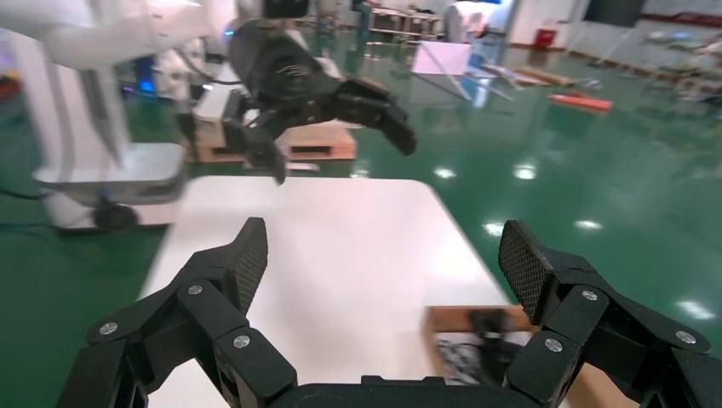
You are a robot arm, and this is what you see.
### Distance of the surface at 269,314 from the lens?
22in

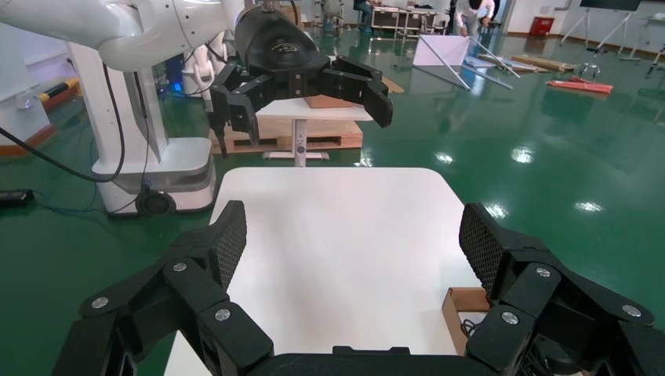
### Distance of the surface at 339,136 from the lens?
104in

